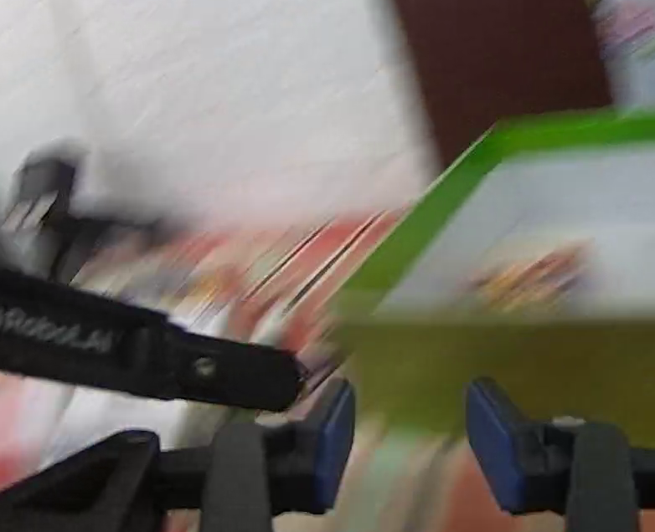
If I'm looking through this camera, how far away is the spot at x=377, y=282, in millimeters? Just the number. 276
distance the spot at x=305, y=217 and the spot at x=472, y=476
[millimeters] Just the number. 393
Estimate the distance from the camera to the spot at x=183, y=294. [millimeters] Just the number. 388
How far is it from the spot at x=377, y=282 over to the spot at x=294, y=346, in millimeters? Just the number. 86
Could you estimate how far the spot at x=472, y=476 is from the camera, in millimeters? Just the number. 206
